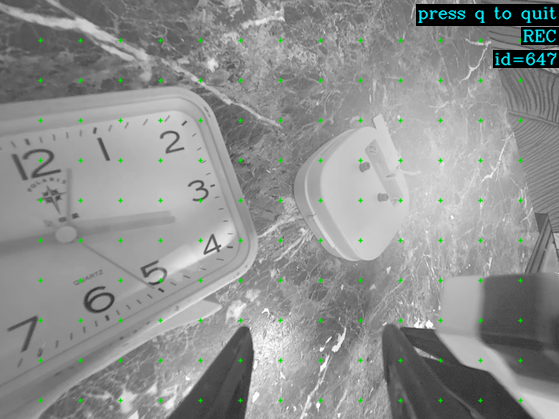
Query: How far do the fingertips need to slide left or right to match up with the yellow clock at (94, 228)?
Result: Relative to the jaws, the side-to-side position of the yellow clock at (94, 228) is 0.098 meters left.
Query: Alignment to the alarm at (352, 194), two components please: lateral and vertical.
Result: Relative to where the gripper currently aims, the alarm at (352, 194) lies 0.028 meters right and 0.005 meters up.
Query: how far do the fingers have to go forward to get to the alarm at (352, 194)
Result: The remaining forward travel before the fingers are even with the alarm at (352, 194) is 0.108 meters.
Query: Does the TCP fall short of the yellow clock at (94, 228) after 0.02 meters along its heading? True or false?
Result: true
